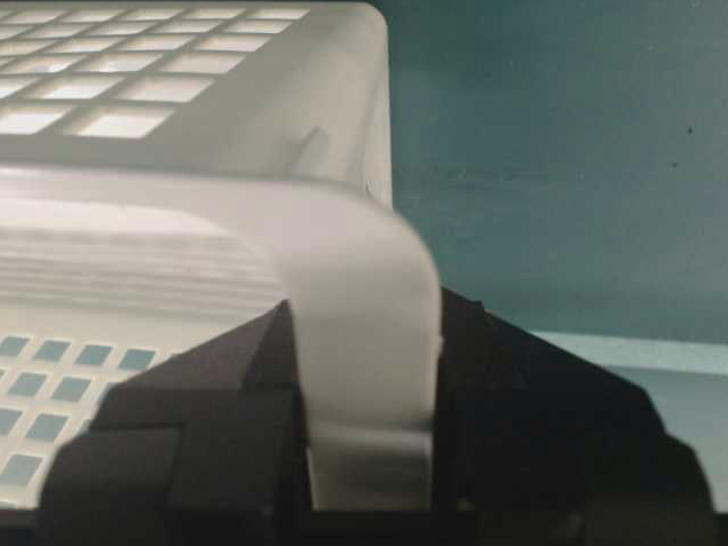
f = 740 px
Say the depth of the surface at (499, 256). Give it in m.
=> It's 0.223 m away.
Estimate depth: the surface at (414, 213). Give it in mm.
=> Close to 221 mm.
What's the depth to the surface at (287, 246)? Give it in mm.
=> That's 90 mm.
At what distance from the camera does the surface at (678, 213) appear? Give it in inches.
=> The surface at (678, 213) sits about 8.0 in away.
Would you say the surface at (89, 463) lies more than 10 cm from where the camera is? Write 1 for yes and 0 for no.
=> 0
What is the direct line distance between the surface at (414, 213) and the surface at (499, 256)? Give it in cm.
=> Straight line: 2.9 cm.
